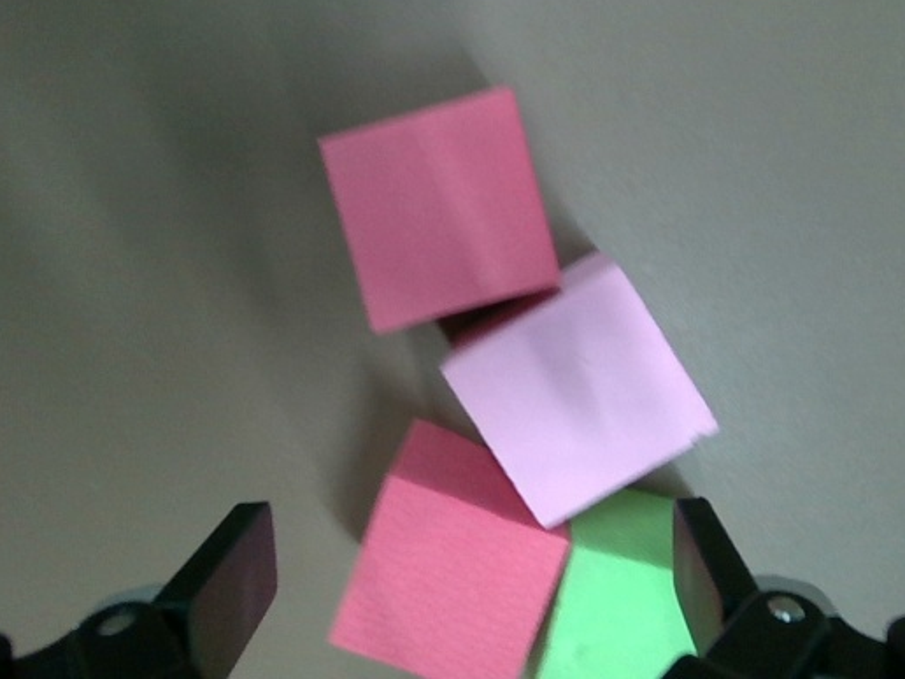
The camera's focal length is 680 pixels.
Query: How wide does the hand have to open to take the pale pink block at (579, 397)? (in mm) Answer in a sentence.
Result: The width of the pale pink block at (579, 397) is 62 millimeters.
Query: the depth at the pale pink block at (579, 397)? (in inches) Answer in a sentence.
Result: The range from the camera to the pale pink block at (579, 397) is 8.0 inches.
